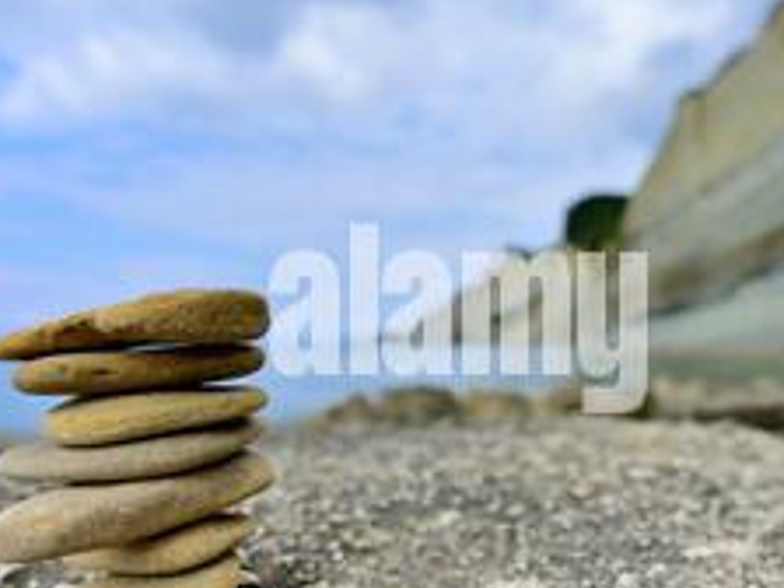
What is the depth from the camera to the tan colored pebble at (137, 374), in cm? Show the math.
Opposite edges: (10, 379), (264, 364)
Real span parallel to the image plane ≈ 7.9 cm
Span in the image = √((264 − 10)² + (379 − 364)²) = 254 px
Focal length ≈ 580 px
Distance = focal length × real span / span in the image = 580 × 7.9 / 254 = 18.0 cm
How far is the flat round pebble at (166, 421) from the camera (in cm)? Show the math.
Opposite edges: (43, 429), (265, 401)
Real span parallel to the image plane ≈ 7.0 cm
Span in the image = √((265 − 43)² + (429 − 401)²) = 224 px
Distance = focal length × real span / span in the image = 580 × 7.0 / 224 = 18.1 cm
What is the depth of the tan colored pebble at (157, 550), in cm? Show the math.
Opposite edges: (71, 570), (251, 521)
Real span parallel to the image plane ≈ 6.1 cm
Span in the image = √((251 − 71)² + (570 − 521)²) = 187 px
Distance = focal length × real span / span in the image = 580 × 6.1 / 187 = 18.9 cm
